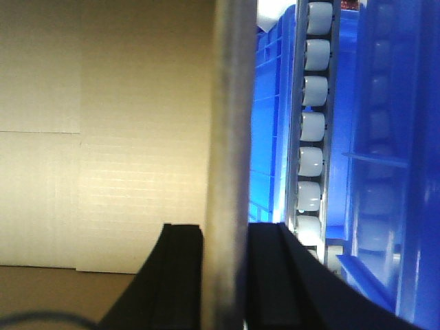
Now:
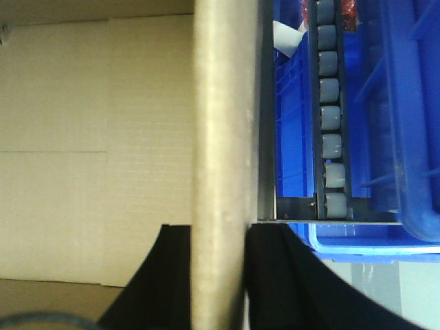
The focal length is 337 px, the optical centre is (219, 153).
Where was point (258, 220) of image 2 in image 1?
hidden
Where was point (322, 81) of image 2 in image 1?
[310, 115]
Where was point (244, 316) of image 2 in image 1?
out of view
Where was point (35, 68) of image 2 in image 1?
out of view
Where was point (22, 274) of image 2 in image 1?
out of view
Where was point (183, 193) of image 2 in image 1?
hidden
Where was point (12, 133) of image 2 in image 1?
out of view
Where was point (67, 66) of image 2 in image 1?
out of view
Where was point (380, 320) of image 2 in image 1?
on the gripper
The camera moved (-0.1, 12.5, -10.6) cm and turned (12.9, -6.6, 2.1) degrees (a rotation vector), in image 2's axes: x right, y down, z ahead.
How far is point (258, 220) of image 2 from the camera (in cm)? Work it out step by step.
In image 1: hidden, so can't triangulate
Estimated depth ~ 35.7 cm
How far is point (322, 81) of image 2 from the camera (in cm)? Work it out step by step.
In image 1: (310, 115)
Lens distortion: small
Corrected for the turn = (310, 115) rotated by (-12.9, 6.6, -2.1) degrees = (353, 187)
Shift in y = 187 - 81 = 106 px
Pixels from centre = 187 - 153 = 34 px
Depth = (focal length * move down - pixels from centre * move ahead) / shift = (337 * 12.5 - 34 * (-10.6)) / 106 = (4212.5 - (-360.4)) / 106 = 4572.9 / 106 = 43.1 cm
